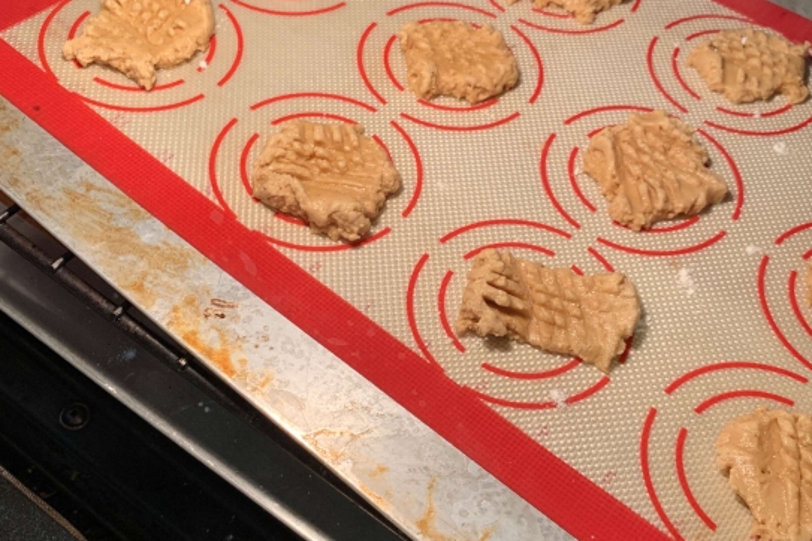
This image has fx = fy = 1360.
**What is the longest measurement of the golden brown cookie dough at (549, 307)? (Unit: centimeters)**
5.4

